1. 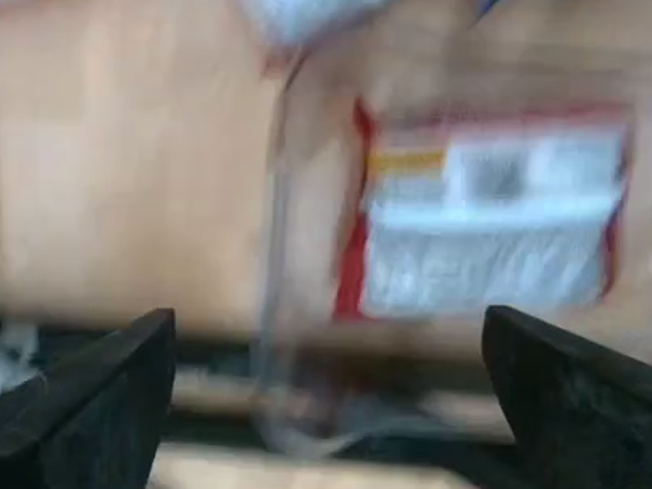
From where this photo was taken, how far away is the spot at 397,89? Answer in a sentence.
As far as I can tell, the spot at 397,89 is 27.2 centimetres from the camera.

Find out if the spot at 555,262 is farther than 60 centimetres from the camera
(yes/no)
No.

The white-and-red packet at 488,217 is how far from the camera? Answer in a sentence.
Along the camera's viewing axis, the white-and-red packet at 488,217 is 25.4 centimetres out.

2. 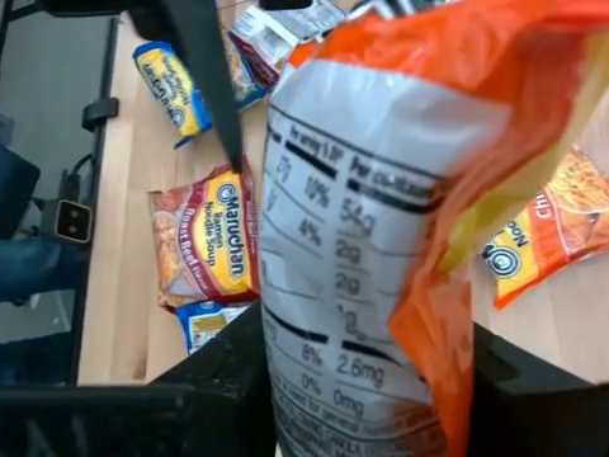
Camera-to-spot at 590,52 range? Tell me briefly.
The depth of the spot at 590,52 is 5.2 centimetres.

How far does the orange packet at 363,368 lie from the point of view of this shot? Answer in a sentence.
From the viewpoint of this photo, the orange packet at 363,368 is 6.0 centimetres away.

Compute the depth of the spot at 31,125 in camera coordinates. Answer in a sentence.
Looking through the camera, the spot at 31,125 is about 182.0 centimetres away.

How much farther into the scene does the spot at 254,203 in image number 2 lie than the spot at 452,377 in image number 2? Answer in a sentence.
From the viewpoint, the spot at 254,203 in image number 2 is farther than the spot at 452,377 in image number 2 by approximately 34.9 centimetres.

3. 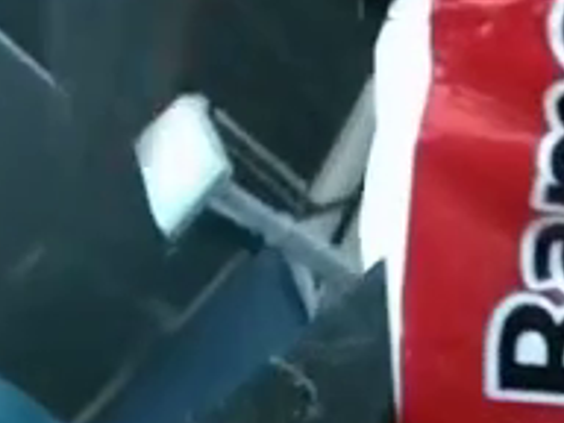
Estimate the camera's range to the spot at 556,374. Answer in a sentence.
From where the picture was taken, the spot at 556,374 is about 6.8 centimetres away.

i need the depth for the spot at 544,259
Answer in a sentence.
The spot at 544,259 appears at a camera distance of 6.8 centimetres.

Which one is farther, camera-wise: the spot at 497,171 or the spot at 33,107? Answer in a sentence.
As for the spot at 497,171 and the spot at 33,107, the farther away is the spot at 33,107.

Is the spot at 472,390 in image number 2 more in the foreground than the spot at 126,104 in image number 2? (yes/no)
Yes.

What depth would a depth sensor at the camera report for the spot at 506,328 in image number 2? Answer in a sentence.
The depth at the spot at 506,328 in image number 2 is 32.3 centimetres.

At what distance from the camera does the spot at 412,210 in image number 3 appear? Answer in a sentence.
The depth at the spot at 412,210 in image number 3 is 7.1 centimetres.

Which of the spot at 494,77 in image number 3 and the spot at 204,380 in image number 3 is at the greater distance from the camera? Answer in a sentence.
Between the spot at 204,380 in image number 3 and the spot at 494,77 in image number 3, the one that lies farther from the camera is the spot at 204,380 in image number 3.

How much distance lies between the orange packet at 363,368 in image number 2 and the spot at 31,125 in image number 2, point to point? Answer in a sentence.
The 3D distance between the orange packet at 363,368 in image number 2 and the spot at 31,125 in image number 2 comes to 221.5 centimetres.

